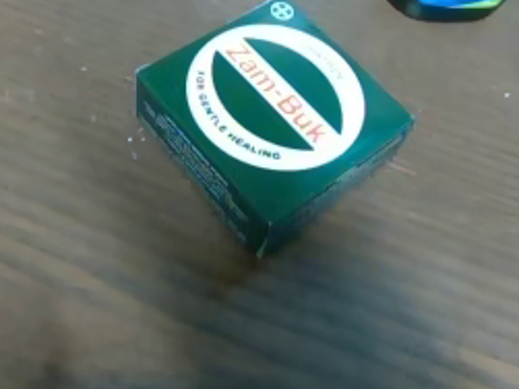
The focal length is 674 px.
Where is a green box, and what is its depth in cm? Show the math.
Location: (267, 116)
Endpoints: (205, 35), (339, 193)
Span in the image = sqrt((339 - 205)^2 + (193 - 35)^2) = 207 px
Actual span ≈ 6.6 cm
Distance = focal length * actual span / span in the image = 674 * 6.6 / 207 = 21.5 cm
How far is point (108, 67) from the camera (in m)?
0.24
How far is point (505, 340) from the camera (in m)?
0.20
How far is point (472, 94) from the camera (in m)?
0.25
